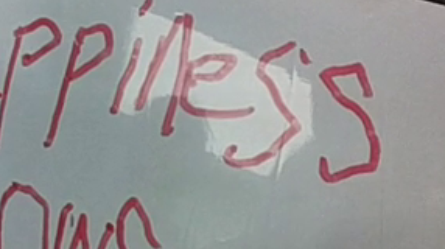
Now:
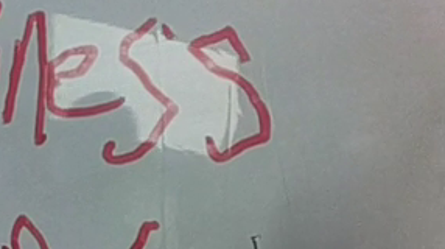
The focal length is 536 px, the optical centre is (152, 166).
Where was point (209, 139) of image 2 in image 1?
[323, 160]
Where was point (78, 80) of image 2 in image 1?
[214, 84]
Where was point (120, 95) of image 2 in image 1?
[250, 105]
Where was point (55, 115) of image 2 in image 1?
[185, 112]
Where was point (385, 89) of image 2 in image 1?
out of view
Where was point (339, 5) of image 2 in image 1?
out of view
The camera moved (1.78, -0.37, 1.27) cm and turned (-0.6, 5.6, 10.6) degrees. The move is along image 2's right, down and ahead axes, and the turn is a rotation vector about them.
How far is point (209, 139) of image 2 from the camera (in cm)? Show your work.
Match in image 1: (323, 160)
Lens distortion: too large to triangulate
Estimated depth ≈ 13.8 cm
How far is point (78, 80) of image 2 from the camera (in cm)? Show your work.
Match in image 1: (214, 84)
Lens distortion: small
With the camera's turn undone = (214, 84) rotated by (0.6, -5.6, -10.6) degrees = (145, 74)
Parallax in x = 145 - 78 = 67 px
Pixels from centre = 145 - 152 = -7 px
Depth = (focal length × move right - pixels from centre × move ahead) / parallax = (536 × 1.78 - (-7) × 1.27) / 67 = (954.08 - (-8.89)) / 67 = 962.97 / 67 = 14.4 cm
